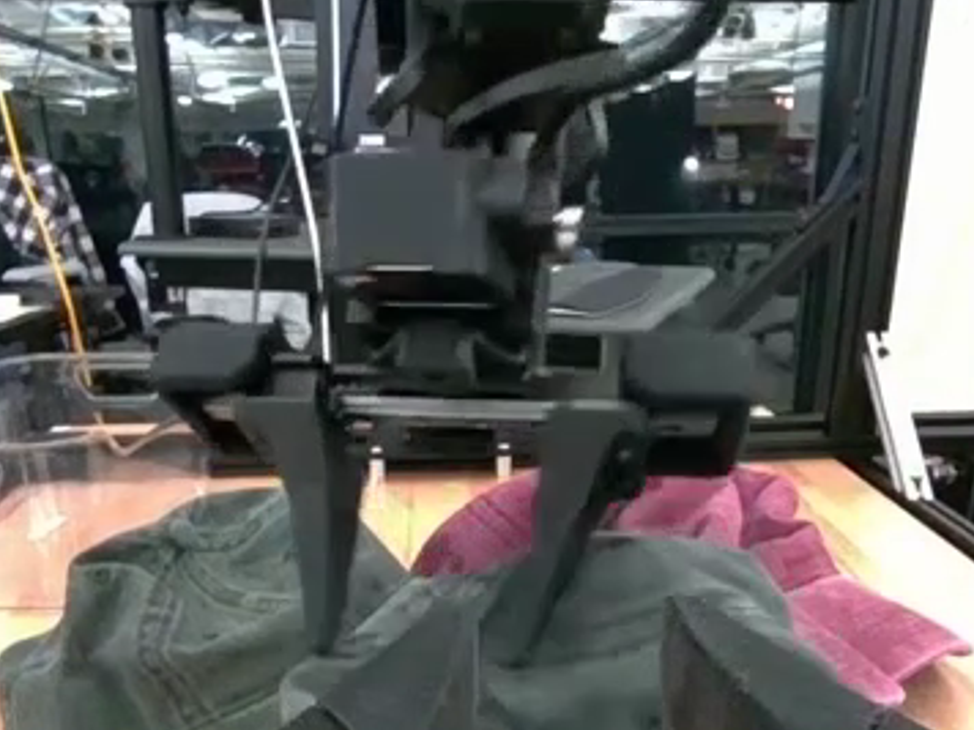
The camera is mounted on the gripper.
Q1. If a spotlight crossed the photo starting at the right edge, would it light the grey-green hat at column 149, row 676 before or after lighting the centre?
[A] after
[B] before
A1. A

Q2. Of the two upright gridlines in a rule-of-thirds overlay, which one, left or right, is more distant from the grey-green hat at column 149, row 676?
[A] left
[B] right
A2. B

